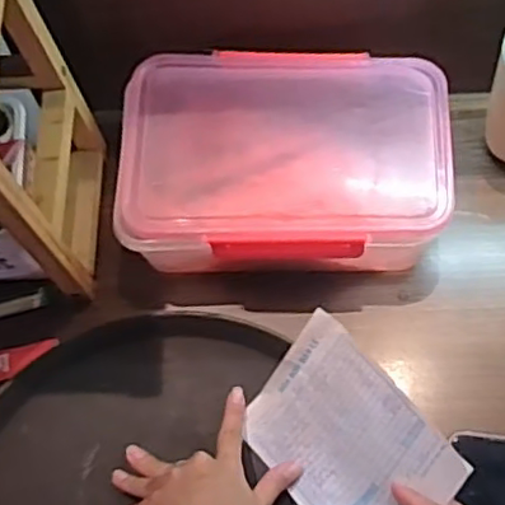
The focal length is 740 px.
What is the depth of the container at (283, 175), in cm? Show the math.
Edges: (118, 160), (453, 160)
Physical size ≈ 27.9 cm
Size in the image = 453 - 118 = 335 px
Distance from the camera = focal length · physical size / size in the image = 740 · 27.9 / 335 = 61.6 cm
